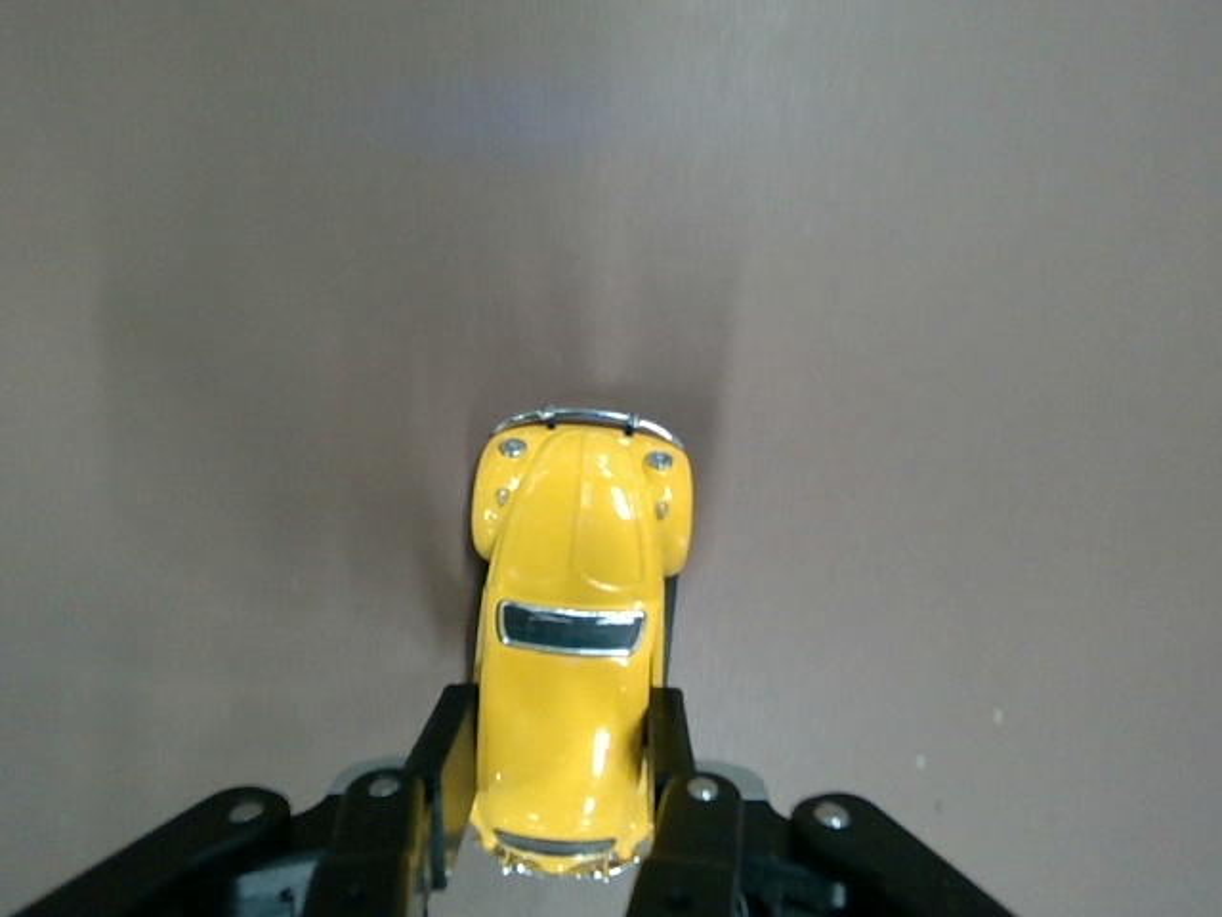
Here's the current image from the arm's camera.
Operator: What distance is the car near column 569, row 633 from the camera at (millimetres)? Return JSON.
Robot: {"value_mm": 147}
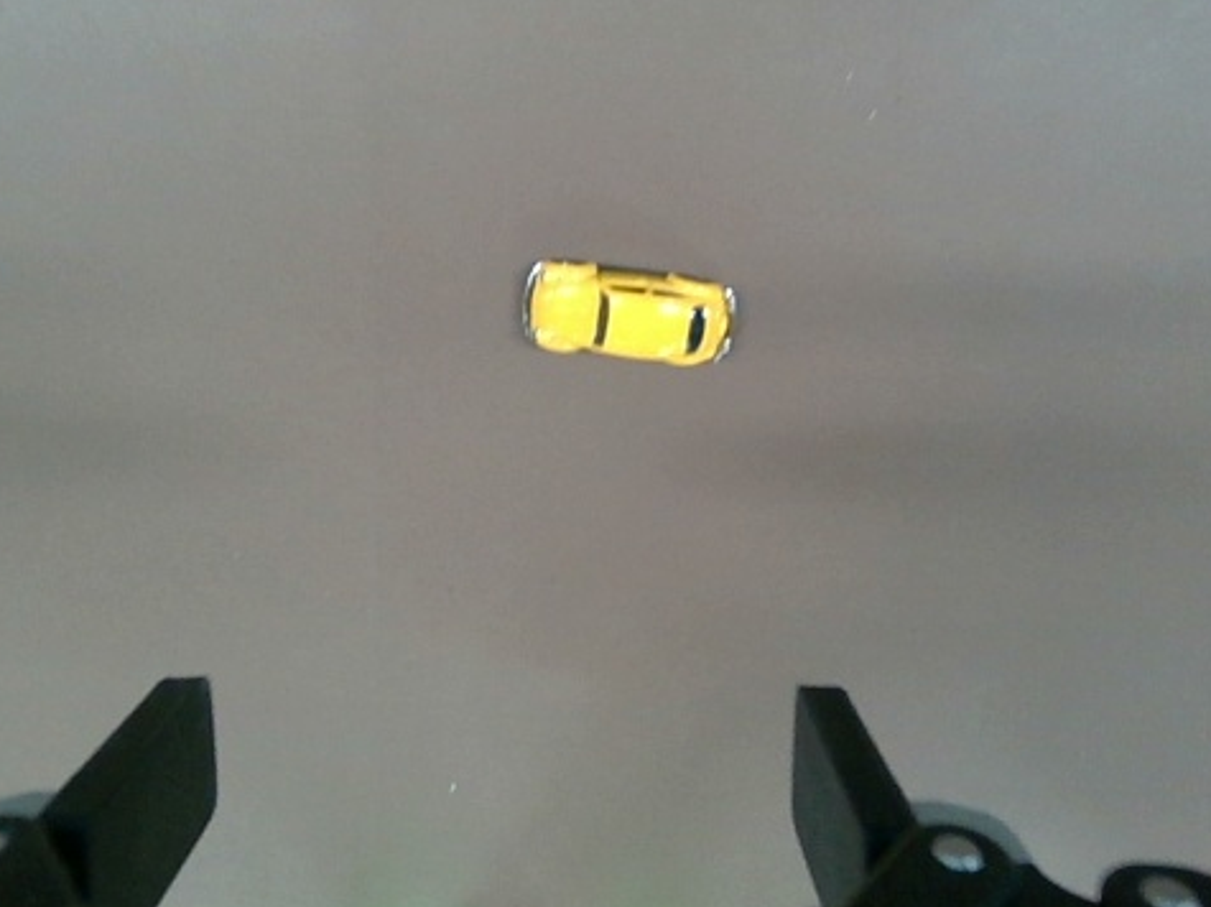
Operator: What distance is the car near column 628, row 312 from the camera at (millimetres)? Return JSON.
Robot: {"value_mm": 507}
